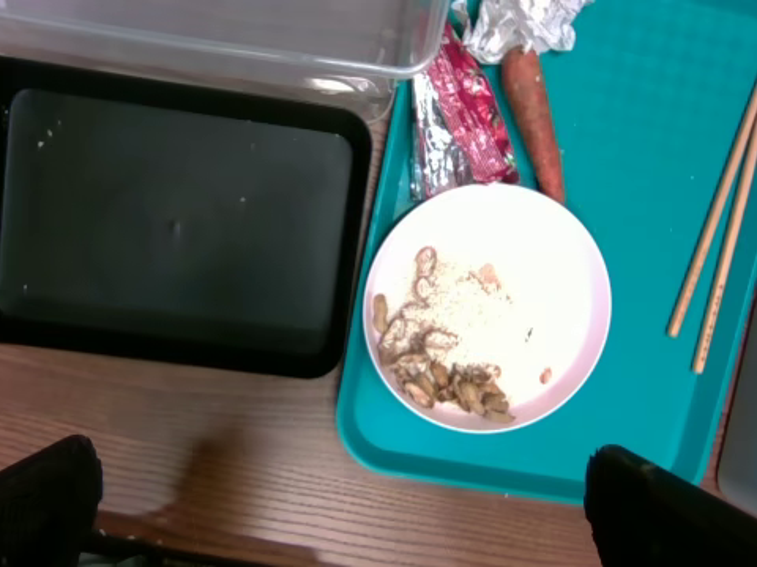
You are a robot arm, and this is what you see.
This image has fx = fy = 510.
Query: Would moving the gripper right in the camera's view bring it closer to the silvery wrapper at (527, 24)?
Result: yes
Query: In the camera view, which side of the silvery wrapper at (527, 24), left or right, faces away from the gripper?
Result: right
